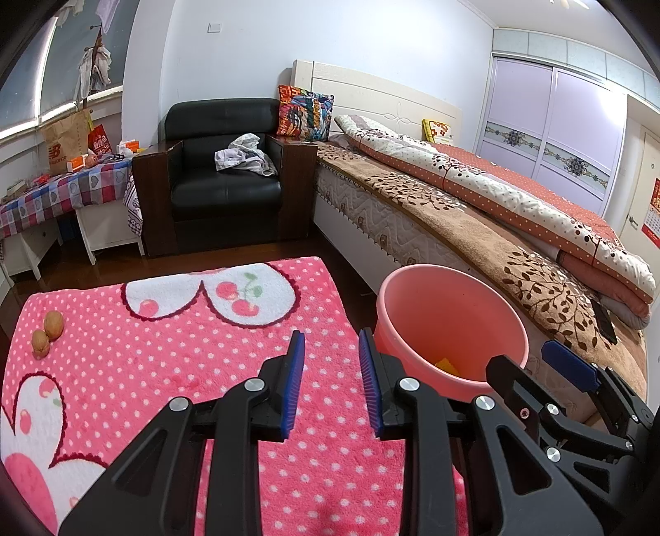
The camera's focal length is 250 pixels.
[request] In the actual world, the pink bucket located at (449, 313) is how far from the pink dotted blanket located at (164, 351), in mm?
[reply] about 417 mm
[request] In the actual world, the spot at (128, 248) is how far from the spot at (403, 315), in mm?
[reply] about 1482 mm
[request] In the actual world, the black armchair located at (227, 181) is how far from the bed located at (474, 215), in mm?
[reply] about 1056 mm
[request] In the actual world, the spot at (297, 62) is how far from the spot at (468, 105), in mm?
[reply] about 1968 mm
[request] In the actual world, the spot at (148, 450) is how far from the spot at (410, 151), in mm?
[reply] about 1201 mm
